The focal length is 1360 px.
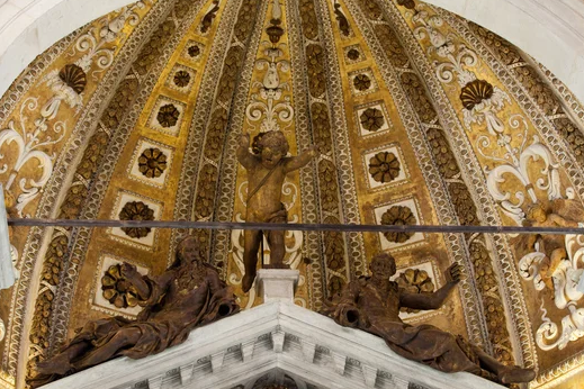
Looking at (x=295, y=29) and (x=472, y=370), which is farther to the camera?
(x=295, y=29)

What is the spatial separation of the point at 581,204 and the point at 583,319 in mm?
1023

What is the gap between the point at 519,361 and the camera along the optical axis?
12.4m

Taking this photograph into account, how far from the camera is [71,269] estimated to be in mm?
12618

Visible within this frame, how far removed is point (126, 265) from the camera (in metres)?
11.0

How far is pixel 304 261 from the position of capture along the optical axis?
13.2 m

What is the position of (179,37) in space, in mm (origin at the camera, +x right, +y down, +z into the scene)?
(-1111, -1550, 13410)

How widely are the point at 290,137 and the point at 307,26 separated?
3.71ft

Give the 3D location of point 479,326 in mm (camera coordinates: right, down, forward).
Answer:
(1753, 1233, 12643)

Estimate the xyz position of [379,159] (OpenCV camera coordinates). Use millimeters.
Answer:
(870, -351, 13450)

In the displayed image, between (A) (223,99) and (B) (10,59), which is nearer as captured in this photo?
(B) (10,59)

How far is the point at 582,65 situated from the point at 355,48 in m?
3.36

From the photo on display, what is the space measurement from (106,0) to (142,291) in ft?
7.91

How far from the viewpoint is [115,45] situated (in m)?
12.9

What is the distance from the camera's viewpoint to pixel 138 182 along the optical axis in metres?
13.2

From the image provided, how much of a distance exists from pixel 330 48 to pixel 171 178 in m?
2.06

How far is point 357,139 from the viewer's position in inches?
534

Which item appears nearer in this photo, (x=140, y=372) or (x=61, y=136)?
(x=140, y=372)

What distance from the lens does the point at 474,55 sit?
1278 cm

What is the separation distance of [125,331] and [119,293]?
2.24m

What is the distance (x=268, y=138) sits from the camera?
38.8 ft
